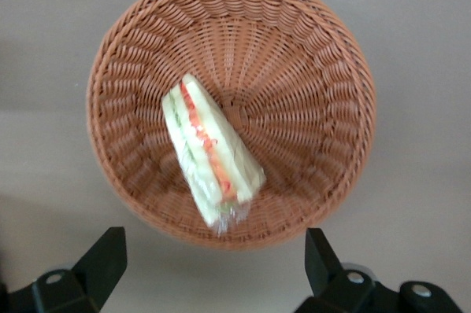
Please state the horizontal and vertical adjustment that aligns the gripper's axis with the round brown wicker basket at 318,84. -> 3.9 inches right and 3.1 inches up.
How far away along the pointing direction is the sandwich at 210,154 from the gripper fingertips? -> Approximately 4.7 inches.
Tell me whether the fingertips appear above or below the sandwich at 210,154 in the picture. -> Below.
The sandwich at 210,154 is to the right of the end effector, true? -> No.
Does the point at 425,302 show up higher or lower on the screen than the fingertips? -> Lower.
